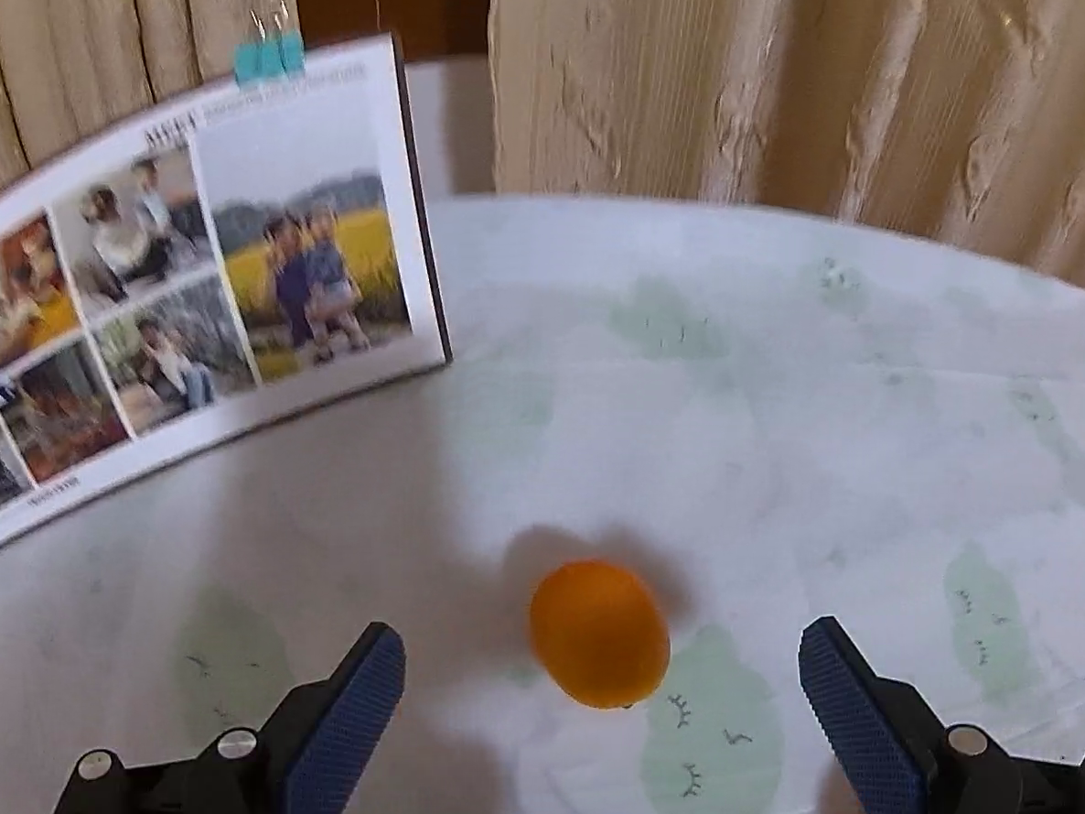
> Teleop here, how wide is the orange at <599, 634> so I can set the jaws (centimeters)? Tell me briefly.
Roughly 3.4 cm.
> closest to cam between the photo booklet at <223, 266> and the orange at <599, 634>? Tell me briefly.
The orange is in front.
